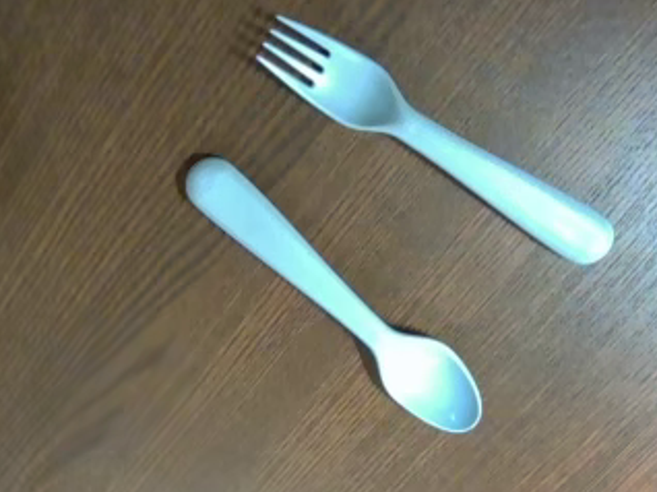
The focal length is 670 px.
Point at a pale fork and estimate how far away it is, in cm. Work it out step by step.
Location: (343, 83)
Endpoints: (267, 38), (610, 243)
Apparent size = √((610 − 267)² + (243 − 38)²) = 400 px
Physical size ≈ 15.8 cm
Depth = focal length × physical size / apparent size = 670 × 15.8 / 400 = 26.5 cm
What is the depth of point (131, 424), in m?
0.30
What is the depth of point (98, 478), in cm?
31.5
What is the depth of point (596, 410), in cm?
30.8
